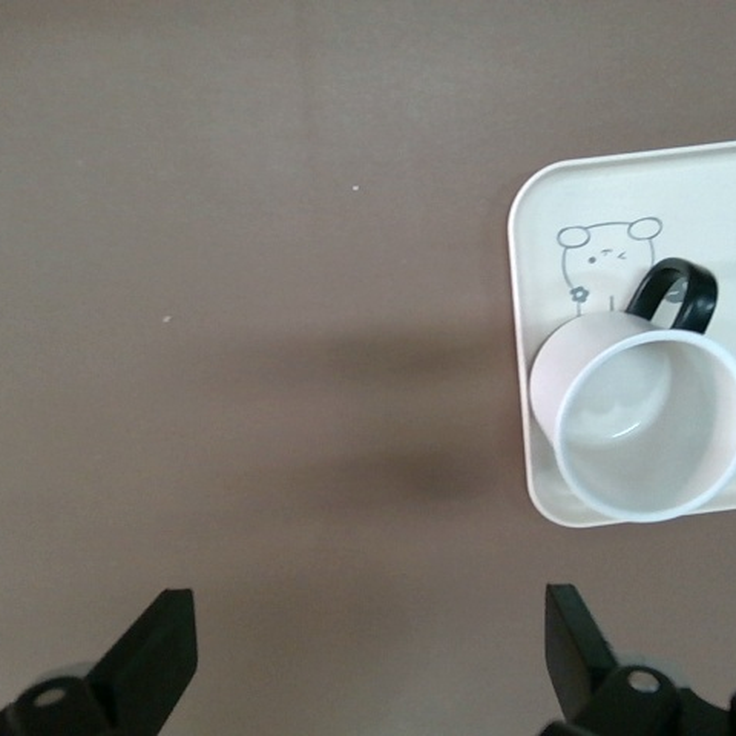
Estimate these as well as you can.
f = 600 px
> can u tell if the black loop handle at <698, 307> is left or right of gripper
Right, that's it.
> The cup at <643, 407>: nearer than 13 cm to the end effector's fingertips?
No.
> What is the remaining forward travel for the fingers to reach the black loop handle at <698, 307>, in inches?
Roughly 4.6 in ahead of the tips.
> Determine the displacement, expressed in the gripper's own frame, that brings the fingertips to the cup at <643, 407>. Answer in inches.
It's 6.0 in right, 1.0 in up and 7.9 in forward.
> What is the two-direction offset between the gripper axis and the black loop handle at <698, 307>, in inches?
It's 5.6 in right and 3.3 in up.
